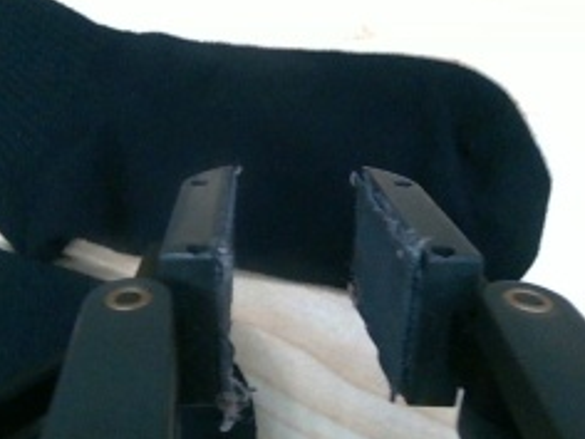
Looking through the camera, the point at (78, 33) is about 0.183 meters away.
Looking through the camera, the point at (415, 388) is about 0.083 meters away.
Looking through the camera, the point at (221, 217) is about 0.085 meters away.
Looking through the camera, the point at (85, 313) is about 0.065 meters away.
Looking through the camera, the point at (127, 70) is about 0.181 meters away.
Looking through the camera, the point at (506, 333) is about 0.066 meters away.
